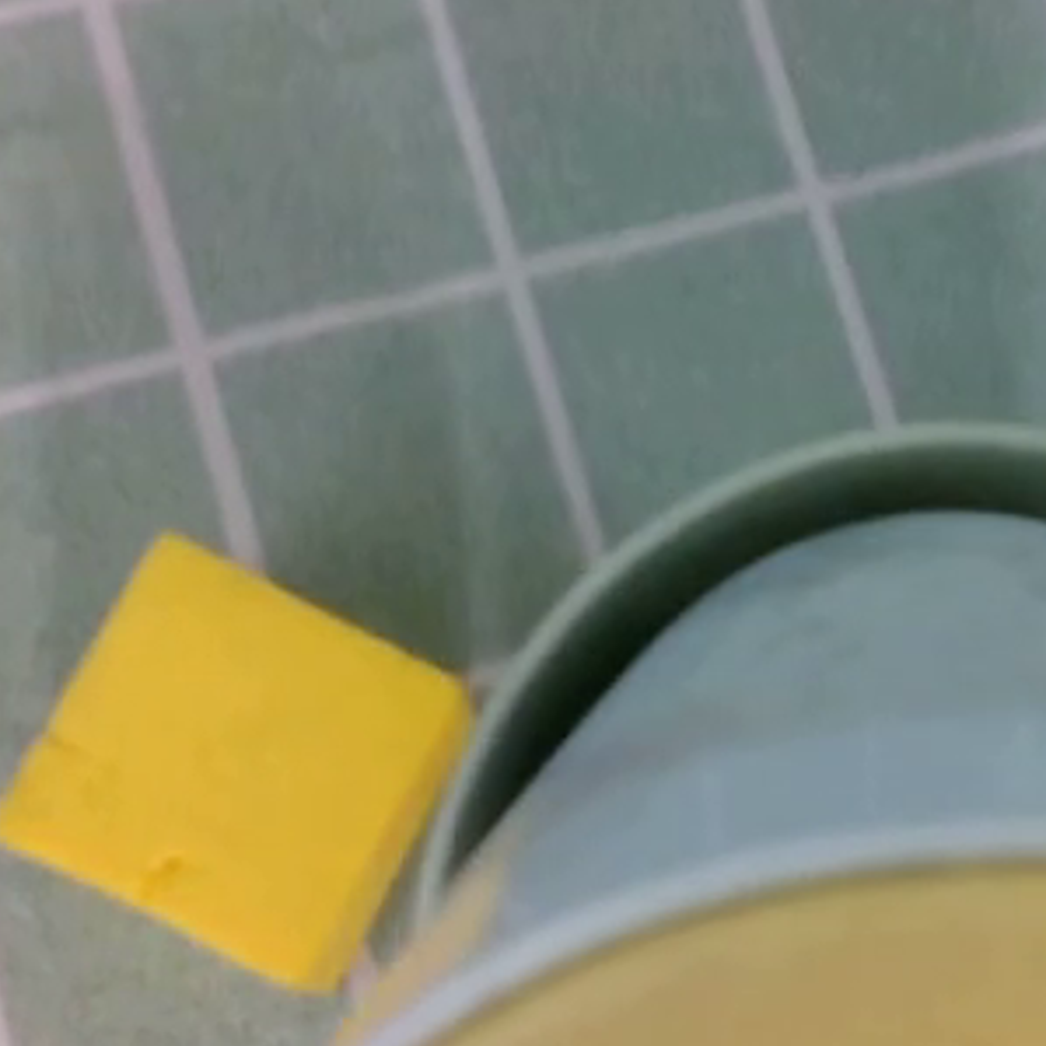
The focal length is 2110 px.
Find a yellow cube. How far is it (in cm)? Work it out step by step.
Pixel: (239, 760)
Edge pixels: (158, 916), (317, 608)
Apparent size = √((317 - 158)² + (916 - 608)²) = 347 px
Physical size ≈ 3.6 cm
Distance = focal length × physical size / apparent size = 2110 × 3.6 / 347 = 21.9 cm
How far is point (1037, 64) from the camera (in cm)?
29.8
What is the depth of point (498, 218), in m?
0.285
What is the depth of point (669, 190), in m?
0.289
